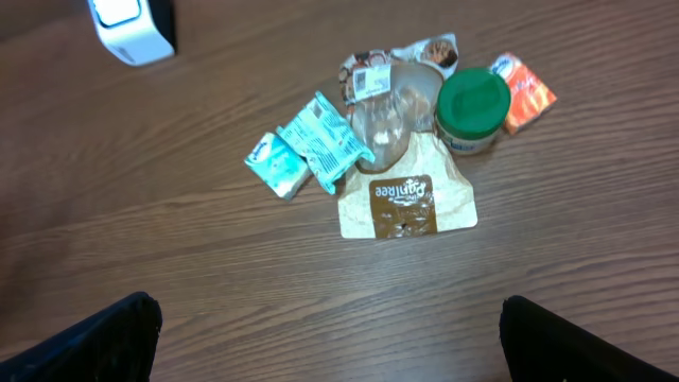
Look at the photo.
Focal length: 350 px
Work out how the tool tip must move in its own frame to touch the green lid. Measure in centimetres. Head 12.8 cm to the right, 1.7 cm up and 25.8 cm forward.
what's the forward distance to the teal packet at pixel 319,136 from the fingertips along the tool axis
Measure in centimetres. About 33.6 cm, forward only.
Quick one: lateral offset from the jaws to the teal packet at pixel 319,136? Measure in centimetres. About 2.2 cm to the left, I think.
